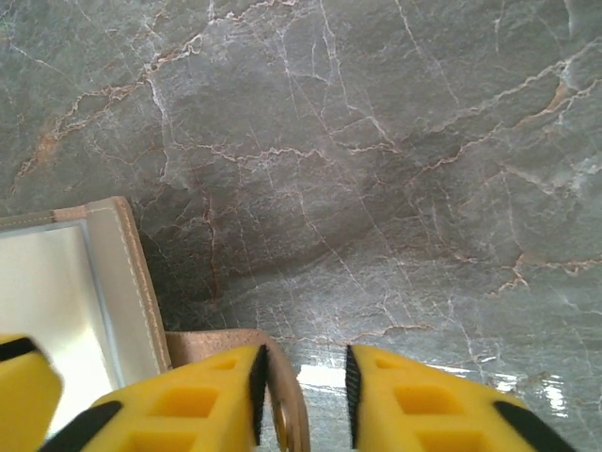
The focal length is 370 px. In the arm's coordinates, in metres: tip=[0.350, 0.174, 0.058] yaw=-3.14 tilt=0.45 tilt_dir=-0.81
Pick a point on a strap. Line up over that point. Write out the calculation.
Strap: pixel (280, 385)
Going straight down, the gripper lands at: (342, 305)
Error right in the picture ~ -0.006 m
Error up in the picture ~ -0.008 m
Picture right, in the arm's axes = (cos(yaw), sin(yaw)) = (cos(-3.14), sin(-3.14)) = (-1.000, -0.002)
Picture up, in the arm's axes = (-sin(yaw), cos(yaw)) = (0.002, -1.000)
Move = error right * picture right + error up * picture up = -0.006 * (-1.000, -0.002) + (-0.008) * (0.002, -1.000) = (0.006, 0.008) m
New position = tip + move = (0.350, 0.174) + (0.006, 0.008) = (0.356, 0.182) m
Distance to move = sqrt(0.006**2 + 0.008**2) = 0.010 m
Already lined up (within 0.02 m)? 0.010 < 0.02, so yes
